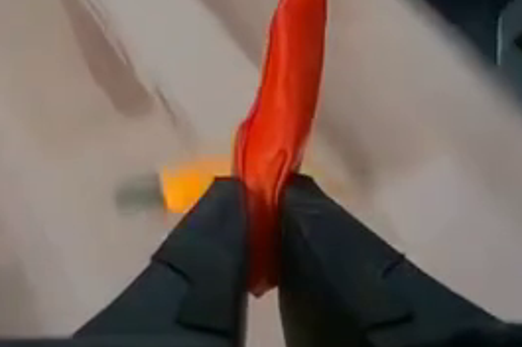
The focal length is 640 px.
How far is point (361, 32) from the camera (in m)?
0.258
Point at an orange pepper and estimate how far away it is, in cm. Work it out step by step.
Position in the image: (270, 140)
Opposite edges: (246, 121), (307, 135)
Size in pixels = √((307 - 246)² + (135 - 121)²) = 63 px
Physical size ≈ 1.1 cm
Distance from the camera = focal length · physical size / size in pixels = 640 · 1.1 / 63 = 11.2 cm
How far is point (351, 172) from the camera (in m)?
0.209
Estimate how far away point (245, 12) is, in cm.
24.7
